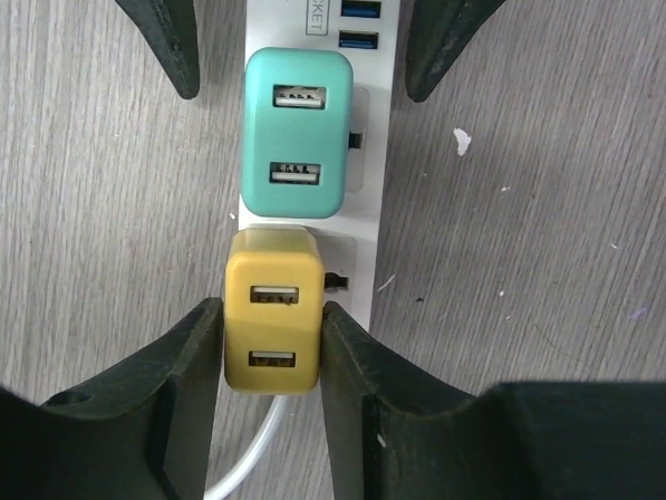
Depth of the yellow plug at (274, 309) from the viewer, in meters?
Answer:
Depth: 0.123 m.
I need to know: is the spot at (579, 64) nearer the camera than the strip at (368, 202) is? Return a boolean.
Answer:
False
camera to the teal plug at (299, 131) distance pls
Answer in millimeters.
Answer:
It's roughly 115 mm from the lens.
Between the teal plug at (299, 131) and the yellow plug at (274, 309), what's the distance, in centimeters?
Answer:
It's about 4.5 cm.
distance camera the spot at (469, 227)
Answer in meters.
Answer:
It's about 0.208 m away.
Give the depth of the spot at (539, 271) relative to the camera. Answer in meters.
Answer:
It's about 0.217 m away.
